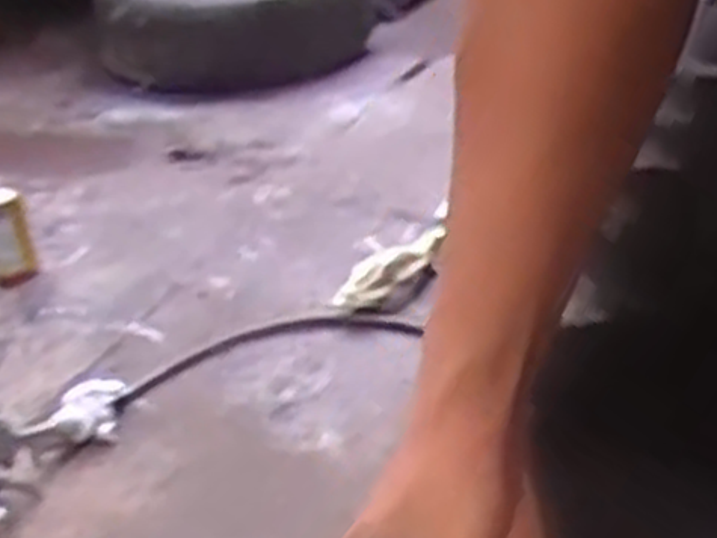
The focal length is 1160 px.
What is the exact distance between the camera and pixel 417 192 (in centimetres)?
172.1

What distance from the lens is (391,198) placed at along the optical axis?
171.0 cm

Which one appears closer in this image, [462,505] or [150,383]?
[462,505]

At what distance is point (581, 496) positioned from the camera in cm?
61.3

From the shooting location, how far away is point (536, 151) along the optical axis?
441 mm

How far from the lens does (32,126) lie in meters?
2.082

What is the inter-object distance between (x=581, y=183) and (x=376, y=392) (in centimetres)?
91.4

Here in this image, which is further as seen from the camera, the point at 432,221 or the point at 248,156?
the point at 248,156

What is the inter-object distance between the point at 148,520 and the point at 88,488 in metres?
0.092

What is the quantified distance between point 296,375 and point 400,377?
14.0cm

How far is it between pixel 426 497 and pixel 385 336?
40.39 inches

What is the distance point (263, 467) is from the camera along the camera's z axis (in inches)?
49.88

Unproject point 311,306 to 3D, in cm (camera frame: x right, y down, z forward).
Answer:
(-6.2, 4.9, 155.0)

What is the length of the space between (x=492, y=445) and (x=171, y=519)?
0.825 metres

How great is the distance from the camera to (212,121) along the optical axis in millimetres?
1991

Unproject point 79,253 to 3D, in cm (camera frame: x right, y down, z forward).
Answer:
(-41.2, -2.3, 170.7)

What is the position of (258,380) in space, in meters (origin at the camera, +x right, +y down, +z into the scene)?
(-0.122, 0.136, 1.420)

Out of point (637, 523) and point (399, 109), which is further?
point (399, 109)

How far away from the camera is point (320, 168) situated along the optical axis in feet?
6.049

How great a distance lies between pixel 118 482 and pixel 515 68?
93.9cm

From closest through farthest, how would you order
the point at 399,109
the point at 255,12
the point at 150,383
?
the point at 150,383, the point at 399,109, the point at 255,12

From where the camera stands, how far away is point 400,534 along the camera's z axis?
1.399ft

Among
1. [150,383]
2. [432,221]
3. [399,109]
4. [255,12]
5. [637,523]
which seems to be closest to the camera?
[637,523]
